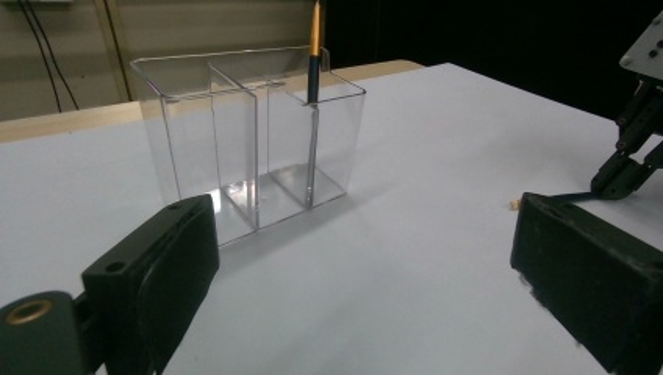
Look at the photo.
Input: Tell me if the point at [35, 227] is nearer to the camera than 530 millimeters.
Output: Yep
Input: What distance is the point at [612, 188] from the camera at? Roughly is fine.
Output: 12 inches
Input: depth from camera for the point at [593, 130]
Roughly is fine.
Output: 18 inches
